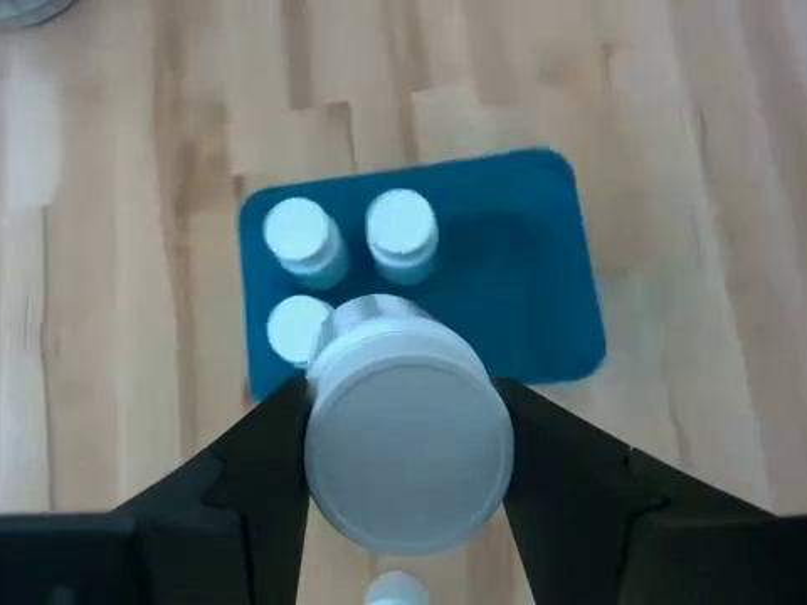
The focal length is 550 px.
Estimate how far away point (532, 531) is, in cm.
8.5
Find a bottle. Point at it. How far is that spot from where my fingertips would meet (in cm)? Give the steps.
Where the fingertips would meet: pixel (403, 402), depth ≈ 11.0 cm
Bottle: pixel (301, 232), depth ≈ 30.0 cm
Ahead = object depth − fingertip depth = 30.0 − 11.0 = 19.0 cm
Right of the fingertips ≈ -3.8 cm
Down from the fingertips ≈ -6.0 cm
Distance = √(ahead² + right² + down²) = √(19.0² + (-3.8)² + (-6.0)²) = 20.3 cm
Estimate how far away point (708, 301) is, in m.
0.34
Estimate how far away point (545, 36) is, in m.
0.40
